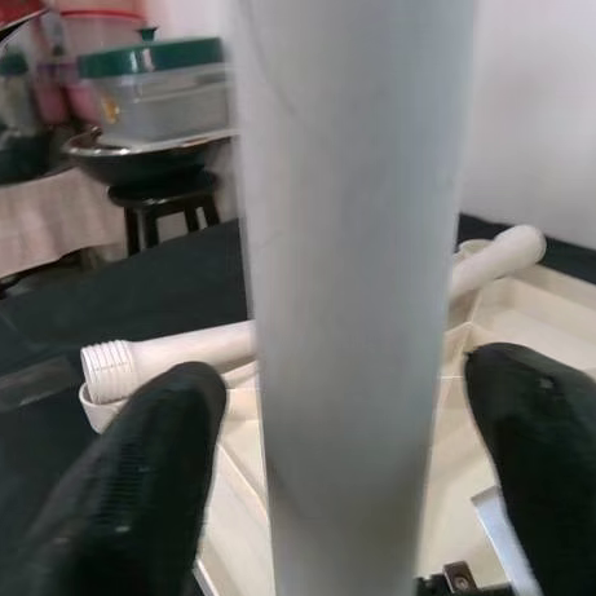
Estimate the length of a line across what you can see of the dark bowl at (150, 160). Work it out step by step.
Real size ~ 26.0 cm
Endpoints: (70, 157), (205, 163)
Size in the image = sqrt((205 - 70)**2 + (163 - 157)**2) = 135 px
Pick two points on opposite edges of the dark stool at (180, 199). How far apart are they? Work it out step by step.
Real size ~ 20.3 cm
Endpoints: (126, 219), (217, 187)
Size in the image = sqrt((217 - 126)**2 + (219 - 187)**2) = 96 px
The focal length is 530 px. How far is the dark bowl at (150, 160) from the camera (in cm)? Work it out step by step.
Distance from the camera = focal length * real size / size in the image = 530 * 26.0 / 135 = 102.1 cm
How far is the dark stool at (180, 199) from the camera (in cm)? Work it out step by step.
Distance from the camera = focal length * real size / size in the image = 530 * 20.3 / 96 = 112.1 cm
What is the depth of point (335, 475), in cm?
8.7
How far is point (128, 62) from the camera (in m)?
0.889
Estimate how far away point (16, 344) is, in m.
0.545
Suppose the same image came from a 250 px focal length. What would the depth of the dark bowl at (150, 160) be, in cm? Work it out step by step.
Distance from the camera = focal length * real size / size in the image = 250 * 26.0 / 135 = 48.1 cm
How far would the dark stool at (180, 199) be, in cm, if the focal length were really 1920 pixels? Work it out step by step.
Distance from the camera = focal length * real size / size in the image = 1920 * 20.3 / 96 = 406.0 cm
